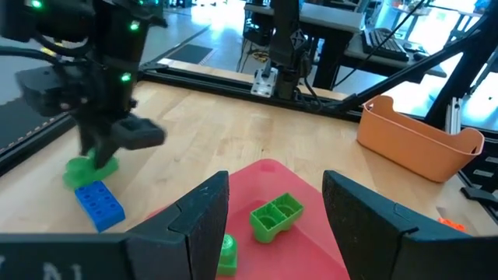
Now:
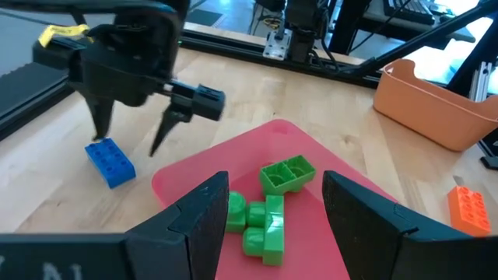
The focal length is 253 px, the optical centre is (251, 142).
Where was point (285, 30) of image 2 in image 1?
[272, 68]
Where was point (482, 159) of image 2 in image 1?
[462, 189]
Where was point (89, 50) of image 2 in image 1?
moved
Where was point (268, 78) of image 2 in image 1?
[256, 114]
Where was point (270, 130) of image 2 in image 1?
[258, 169]
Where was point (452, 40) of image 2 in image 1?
[426, 75]
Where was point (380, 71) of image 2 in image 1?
[362, 106]
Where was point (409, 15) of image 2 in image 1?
[386, 53]
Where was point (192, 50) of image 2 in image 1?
[183, 88]
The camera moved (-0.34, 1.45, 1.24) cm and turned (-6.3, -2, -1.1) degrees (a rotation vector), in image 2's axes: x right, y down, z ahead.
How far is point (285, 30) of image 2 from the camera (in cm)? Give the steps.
Same point in image 1: (272, 68)
Lens distortion: small
With the camera's turn undone = (272, 68) rotated by (6.3, 2, 1.1) degrees = (284, 37)
Disparity in y = 37 - 30 = 7 px, too small to triangulate
Estimated depth ~ 65.8 cm
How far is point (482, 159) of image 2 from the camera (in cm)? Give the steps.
Same point in image 1: (462, 189)
Lens distortion: small
With the camera's turn undone = (462, 189) rotated by (6.3, 2, 1.1) degrees = (473, 166)
Disparity in x = 473 - 482 = -9 px, too small to triangulate
Estimated depth ~ 42.9 cm
